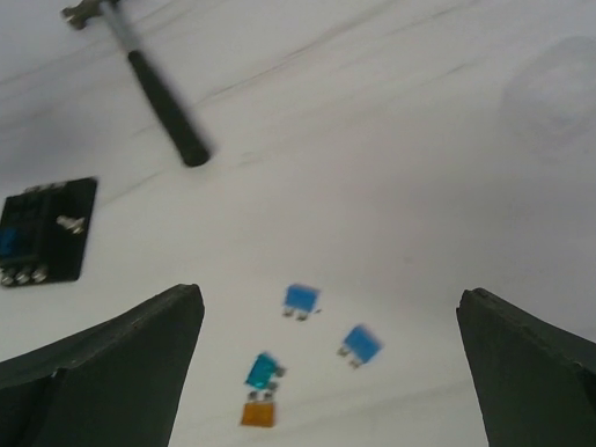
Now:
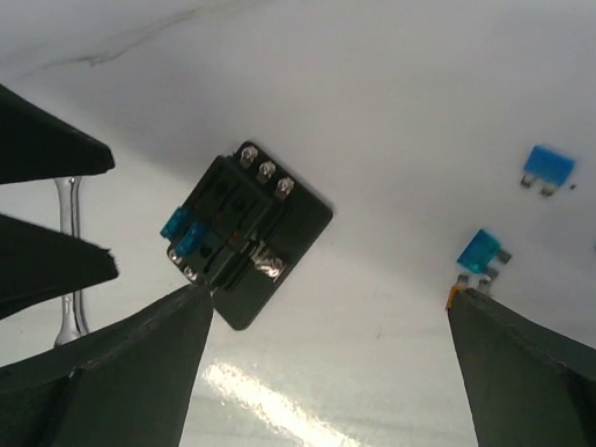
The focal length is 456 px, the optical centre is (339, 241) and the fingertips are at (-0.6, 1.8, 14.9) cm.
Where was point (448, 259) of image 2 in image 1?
[237, 383]
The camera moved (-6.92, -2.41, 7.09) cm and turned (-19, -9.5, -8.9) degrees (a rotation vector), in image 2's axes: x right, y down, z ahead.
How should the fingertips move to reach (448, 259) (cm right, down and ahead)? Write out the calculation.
Same point in image 1: (237, 383)
Lens distortion: small
Corrected for the turn = (237, 383) rotated by (19, 9.5, 8.9) degrees = (309, 216)
Shift in x = 309 - 448 = -139 px
Pixels from centre = 309 - 339 = -30 px
Depth = (focal length × move right - pixels from centre × move ahead) / shift = (456 × (-6.92) - (-30) × 7.09) / (-139) = (-3155.52 - (-212.7)) / (-139) = -2942.82 / (-139) = 21.2 cm
Right of the camera = (x - centre x) × depth / focal length = (448 - 339) × 21.2 / 456 = 5.1 cm
Down from the camera = (y - centre y) × depth / focal length = (259 - 241) × 21.2 / 456 = 0.8 cm
Offset = (right, down, depth) - fingertips = (5.1, 0.8, 21.2) - (-0.6, 1.8, 14.9) = (5.7, -1.0, 6.3) cm
Between the fingers? no
